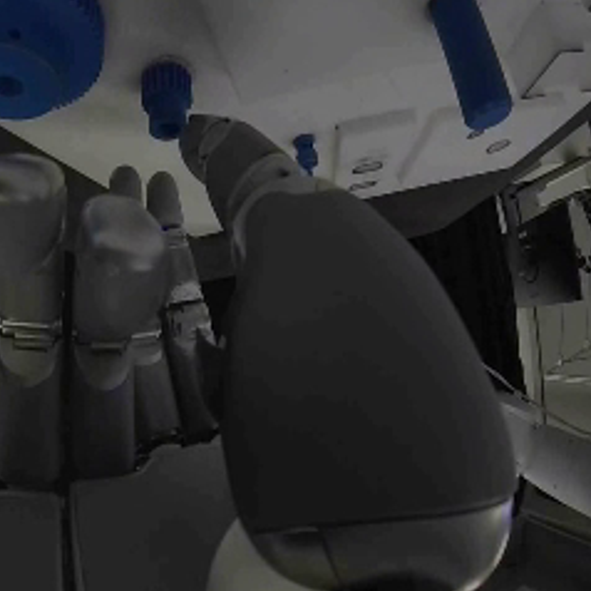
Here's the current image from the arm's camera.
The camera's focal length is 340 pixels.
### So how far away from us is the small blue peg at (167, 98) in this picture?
I'd estimate 110 millimeters.

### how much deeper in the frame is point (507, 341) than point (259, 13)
Around 1281 millimeters deeper.

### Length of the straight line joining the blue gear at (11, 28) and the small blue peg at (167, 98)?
~62 millimeters

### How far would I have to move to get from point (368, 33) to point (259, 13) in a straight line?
Looks like 41 millimeters.

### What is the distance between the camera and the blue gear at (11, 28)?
54 millimeters.

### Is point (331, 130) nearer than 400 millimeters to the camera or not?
Yep

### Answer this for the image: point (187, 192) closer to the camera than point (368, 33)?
Nope

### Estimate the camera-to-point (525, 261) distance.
I'd say 1428 millimeters.

